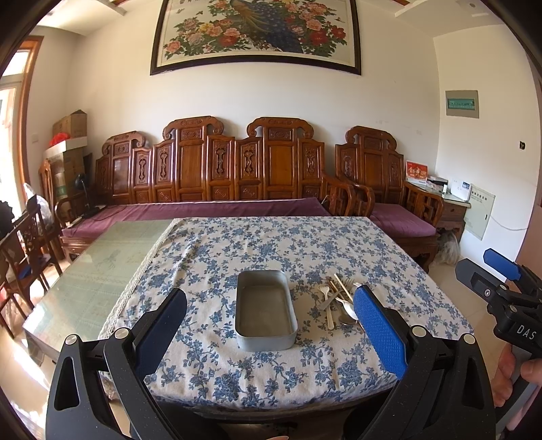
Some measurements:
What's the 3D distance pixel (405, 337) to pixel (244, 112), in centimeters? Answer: 171.6 centimeters
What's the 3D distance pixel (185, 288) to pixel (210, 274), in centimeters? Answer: 9.3 centimeters
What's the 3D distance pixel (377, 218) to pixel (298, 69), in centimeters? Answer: 131.8 centimeters
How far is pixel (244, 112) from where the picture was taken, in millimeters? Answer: 1450 millimeters
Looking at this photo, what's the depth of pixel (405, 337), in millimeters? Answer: 65 millimeters
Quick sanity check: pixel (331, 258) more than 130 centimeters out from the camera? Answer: No
